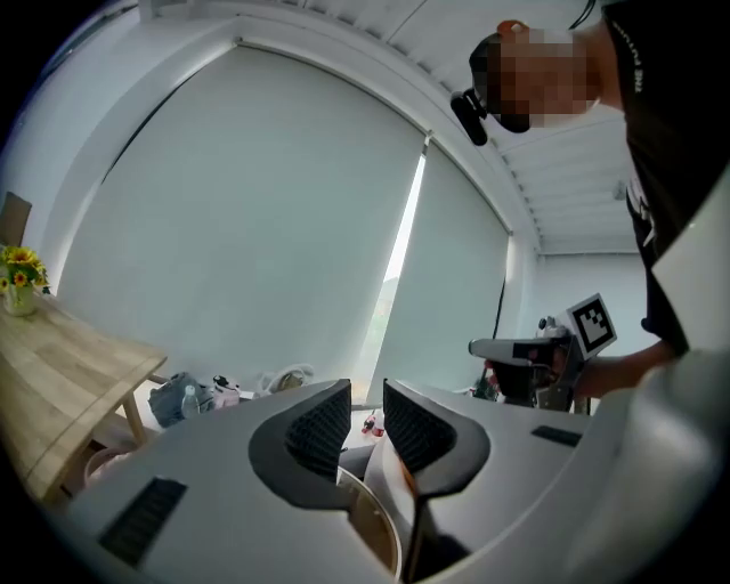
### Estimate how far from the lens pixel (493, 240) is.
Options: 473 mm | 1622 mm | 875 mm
1622 mm

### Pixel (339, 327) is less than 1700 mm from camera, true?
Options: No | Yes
Yes

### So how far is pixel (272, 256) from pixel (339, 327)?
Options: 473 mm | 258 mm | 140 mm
473 mm

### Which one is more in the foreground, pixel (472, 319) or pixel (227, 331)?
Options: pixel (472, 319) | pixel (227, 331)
pixel (227, 331)

